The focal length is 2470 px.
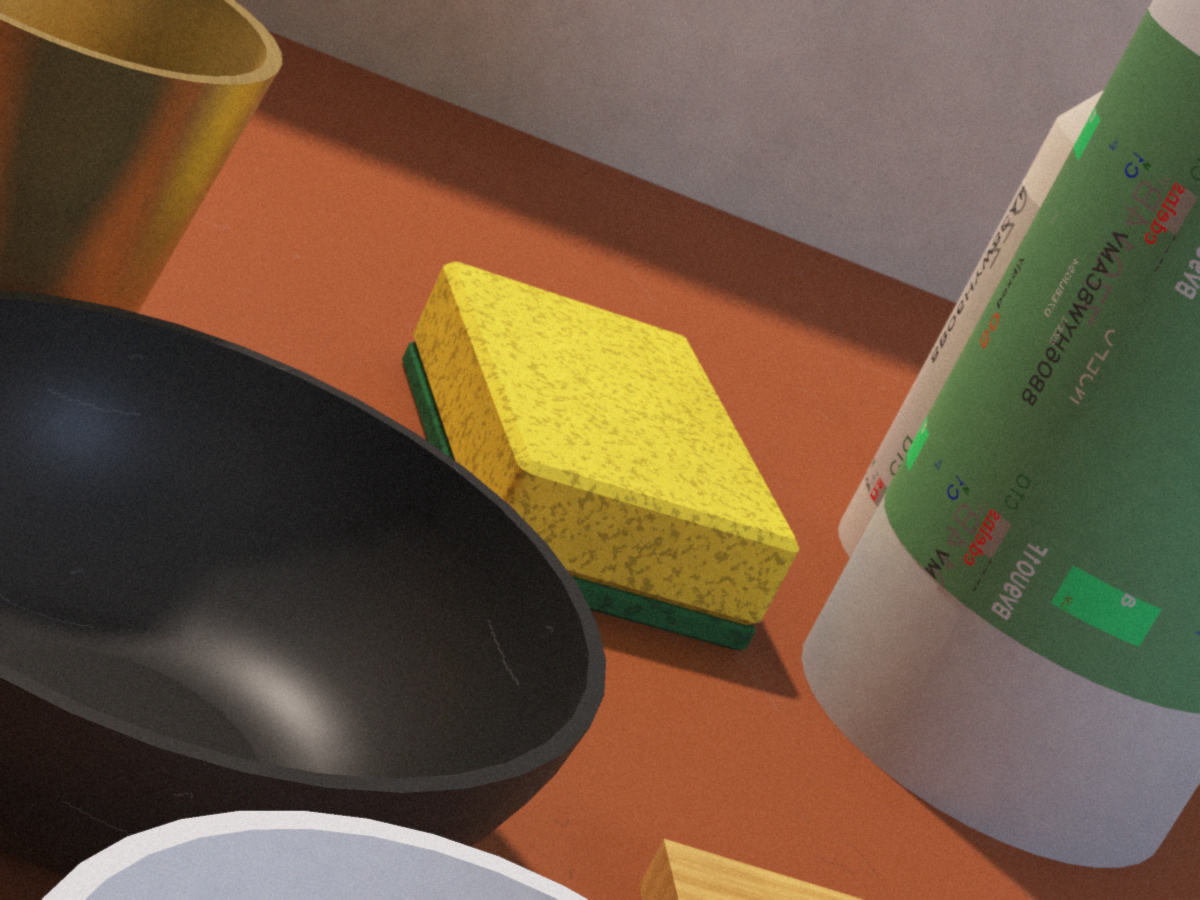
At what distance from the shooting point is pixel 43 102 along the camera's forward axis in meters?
0.41

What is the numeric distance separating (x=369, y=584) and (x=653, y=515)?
91 millimetres

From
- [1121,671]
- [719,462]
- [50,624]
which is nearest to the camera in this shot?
[50,624]

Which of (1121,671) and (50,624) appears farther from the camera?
(1121,671)

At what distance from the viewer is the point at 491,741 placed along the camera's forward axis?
39.7 centimetres

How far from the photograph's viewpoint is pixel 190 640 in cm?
42.3

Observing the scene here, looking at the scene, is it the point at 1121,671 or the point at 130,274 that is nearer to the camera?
the point at 130,274

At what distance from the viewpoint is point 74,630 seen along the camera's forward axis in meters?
0.41

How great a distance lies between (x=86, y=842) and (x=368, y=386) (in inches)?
9.78

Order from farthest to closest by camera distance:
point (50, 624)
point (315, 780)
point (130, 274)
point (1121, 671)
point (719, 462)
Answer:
point (719, 462) > point (1121, 671) > point (130, 274) > point (50, 624) > point (315, 780)

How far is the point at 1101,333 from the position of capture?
47.2cm

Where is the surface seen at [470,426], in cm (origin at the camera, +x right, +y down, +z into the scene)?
(-2.8, -0.5, 52.7)

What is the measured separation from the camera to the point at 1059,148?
0.56m

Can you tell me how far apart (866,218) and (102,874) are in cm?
61.1

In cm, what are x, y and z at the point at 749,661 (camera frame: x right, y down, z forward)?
(3.2, 4.5, 52.4)

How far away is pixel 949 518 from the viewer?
0.50 meters

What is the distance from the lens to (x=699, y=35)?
0.79m

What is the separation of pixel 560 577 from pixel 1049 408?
4.80 inches

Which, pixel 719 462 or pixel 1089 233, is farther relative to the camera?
pixel 719 462

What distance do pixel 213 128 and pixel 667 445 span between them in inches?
5.48

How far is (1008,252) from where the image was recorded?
0.57 m

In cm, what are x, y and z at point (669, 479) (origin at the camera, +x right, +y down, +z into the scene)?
(1.5, 0.6, 51.6)

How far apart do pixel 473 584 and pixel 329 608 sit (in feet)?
0.09
